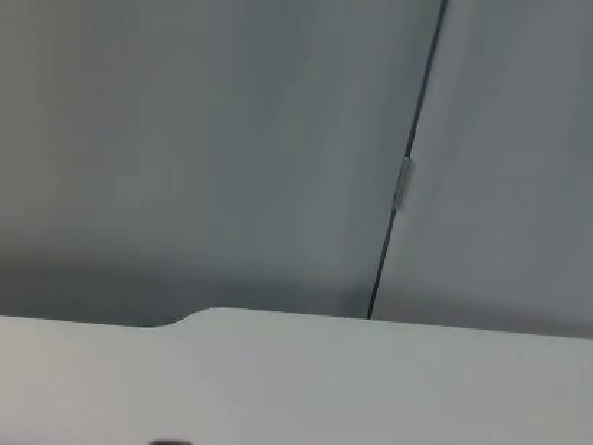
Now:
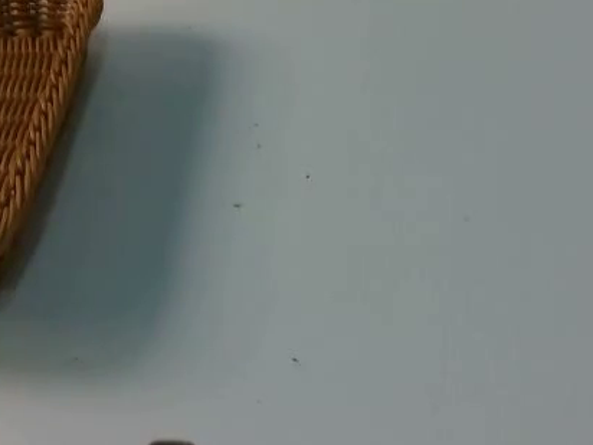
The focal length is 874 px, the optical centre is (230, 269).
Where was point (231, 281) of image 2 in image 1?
out of view
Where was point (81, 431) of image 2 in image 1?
out of view
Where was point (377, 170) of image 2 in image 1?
out of view
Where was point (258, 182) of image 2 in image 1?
out of view
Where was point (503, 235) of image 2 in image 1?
out of view
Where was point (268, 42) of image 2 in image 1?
out of view
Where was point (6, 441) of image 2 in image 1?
out of view
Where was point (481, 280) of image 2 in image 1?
out of view
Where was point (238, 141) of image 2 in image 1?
out of view
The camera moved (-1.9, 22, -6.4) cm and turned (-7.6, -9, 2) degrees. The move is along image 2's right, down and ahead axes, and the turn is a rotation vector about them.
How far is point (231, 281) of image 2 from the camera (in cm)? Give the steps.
Match in image 1: out of view, so can't triangulate
Depth by eye ≈ 48.7 cm
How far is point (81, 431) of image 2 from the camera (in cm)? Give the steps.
Match in image 1: out of view, so can't triangulate
Depth by eye ≈ 43.1 cm
